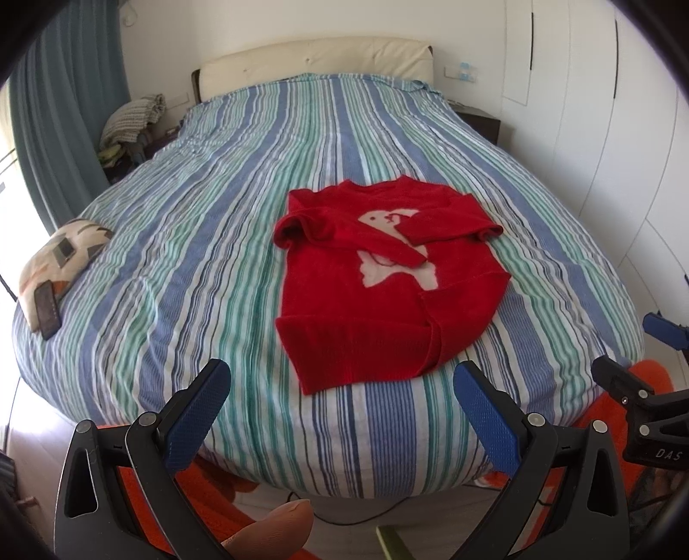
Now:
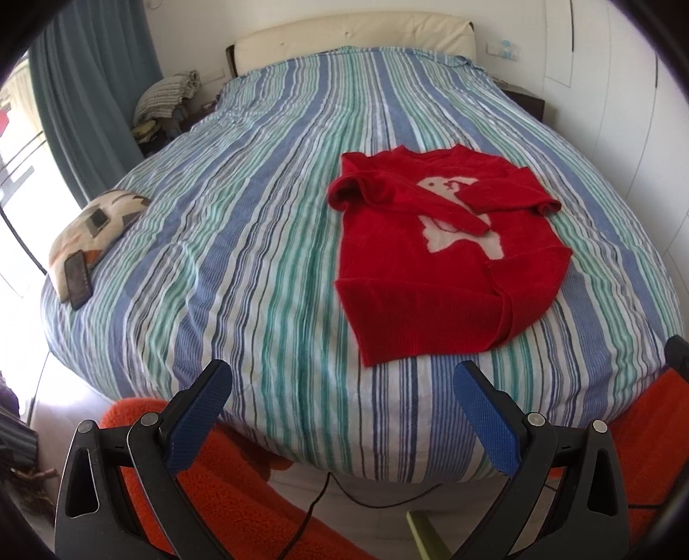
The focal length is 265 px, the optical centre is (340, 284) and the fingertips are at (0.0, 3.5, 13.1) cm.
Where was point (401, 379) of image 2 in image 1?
[338, 405]
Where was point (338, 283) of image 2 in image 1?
[278, 321]
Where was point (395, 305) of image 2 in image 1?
[329, 340]
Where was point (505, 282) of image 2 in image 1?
[437, 312]
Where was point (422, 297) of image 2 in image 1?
[355, 331]
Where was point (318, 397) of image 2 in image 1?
[266, 423]
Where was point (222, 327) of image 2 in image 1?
[180, 361]
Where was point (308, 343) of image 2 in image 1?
[255, 374]
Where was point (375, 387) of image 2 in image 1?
[315, 412]
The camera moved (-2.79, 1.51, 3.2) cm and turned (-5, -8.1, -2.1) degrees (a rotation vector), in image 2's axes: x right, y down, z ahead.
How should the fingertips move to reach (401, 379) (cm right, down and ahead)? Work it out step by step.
Same point in image 1: (338, 405)
Lens distortion: too large to triangulate
Estimated depth ≈ 24.5 cm
Right of the camera ≈ 6.0 cm
Down from the camera ≈ 9.3 cm
From the fingertips = (right, down, depth) - fingertips = (6.0, 9.3, 24.5) - (0.0, 3.5, 13.1) = (6.0, 5.8, 11.4) cm
Would closing now pinch that exact spot? no
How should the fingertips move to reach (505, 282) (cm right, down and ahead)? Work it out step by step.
Same point in image 1: (437, 312)
Lens distortion: too large to triangulate
Estimated depth ≈ 27.2 cm
Right of the camera ≈ 19.7 cm
Down from the camera ≈ -0.3 cm
From the fingertips = (right, down, depth) - fingertips = (19.7, -0.3, 27.2) - (0.0, 3.5, 13.1) = (19.7, -3.8, 14.1) cm
Would closing now pinch that exact spot? no
